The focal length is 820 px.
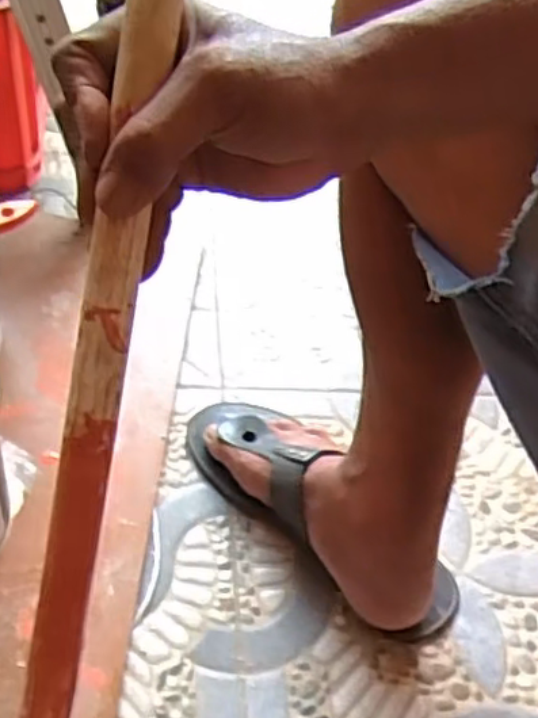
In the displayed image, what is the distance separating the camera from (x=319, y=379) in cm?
87.5

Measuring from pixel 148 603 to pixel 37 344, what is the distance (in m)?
0.306

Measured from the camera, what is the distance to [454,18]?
1.161 ft

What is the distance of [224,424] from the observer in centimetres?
76.2

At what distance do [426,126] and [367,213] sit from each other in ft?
0.497

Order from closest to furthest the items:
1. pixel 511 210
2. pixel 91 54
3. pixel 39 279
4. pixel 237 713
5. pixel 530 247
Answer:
pixel 91 54 < pixel 530 247 < pixel 511 210 < pixel 237 713 < pixel 39 279

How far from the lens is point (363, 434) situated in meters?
0.629

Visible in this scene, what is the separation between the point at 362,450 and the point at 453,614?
18.5cm

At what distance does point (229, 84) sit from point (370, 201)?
0.709 ft

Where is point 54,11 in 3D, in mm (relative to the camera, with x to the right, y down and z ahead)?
(-218, -355, 802)

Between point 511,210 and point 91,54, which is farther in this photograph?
point 511,210

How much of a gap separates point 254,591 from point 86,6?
102.0 cm

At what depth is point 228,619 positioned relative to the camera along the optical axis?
688 mm

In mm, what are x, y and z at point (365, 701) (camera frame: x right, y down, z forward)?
(72, 265, 664)

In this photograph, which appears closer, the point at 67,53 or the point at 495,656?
the point at 67,53

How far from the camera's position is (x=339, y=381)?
87.1 centimetres

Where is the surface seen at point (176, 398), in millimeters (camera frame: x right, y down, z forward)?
(-95, 40, 829)

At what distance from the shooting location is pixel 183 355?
0.869 m

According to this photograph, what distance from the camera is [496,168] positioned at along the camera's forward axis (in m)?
0.473

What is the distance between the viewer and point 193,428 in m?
0.807

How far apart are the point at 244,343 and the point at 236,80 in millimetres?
608

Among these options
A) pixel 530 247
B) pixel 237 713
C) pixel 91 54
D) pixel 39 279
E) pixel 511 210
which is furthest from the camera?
pixel 39 279

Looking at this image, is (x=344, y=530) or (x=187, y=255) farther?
(x=187, y=255)
